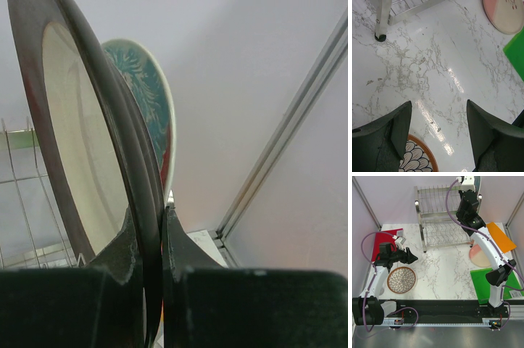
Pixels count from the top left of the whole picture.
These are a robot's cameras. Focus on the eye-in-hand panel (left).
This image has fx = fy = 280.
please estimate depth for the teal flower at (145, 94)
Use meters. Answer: Approximately 0.248 meters.
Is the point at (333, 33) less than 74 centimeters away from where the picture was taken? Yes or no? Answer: Yes.
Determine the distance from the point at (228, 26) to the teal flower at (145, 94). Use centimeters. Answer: Approximately 23.2 centimeters.
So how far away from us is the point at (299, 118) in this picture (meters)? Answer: About 0.577 meters.
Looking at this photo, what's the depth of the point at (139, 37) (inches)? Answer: I'd say 14.2 inches.
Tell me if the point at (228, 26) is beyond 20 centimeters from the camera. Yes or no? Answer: Yes.
